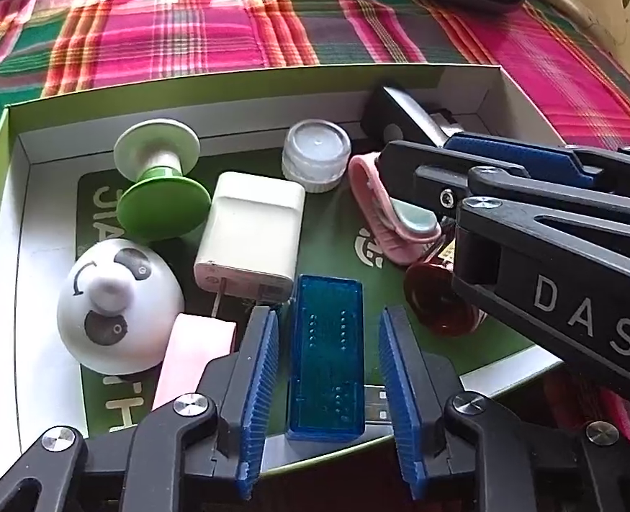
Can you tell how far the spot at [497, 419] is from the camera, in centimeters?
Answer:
approx. 7.6 centimeters
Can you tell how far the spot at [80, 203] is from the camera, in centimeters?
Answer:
approx. 16.1 centimeters
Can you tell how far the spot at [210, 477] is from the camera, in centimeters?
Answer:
approx. 7.1 centimeters
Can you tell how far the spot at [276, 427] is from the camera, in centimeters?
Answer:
approx. 13.1 centimeters
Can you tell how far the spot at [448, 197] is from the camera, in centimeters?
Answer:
approx. 11.3 centimeters
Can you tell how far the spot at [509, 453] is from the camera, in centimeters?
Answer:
approx. 6.7 centimeters
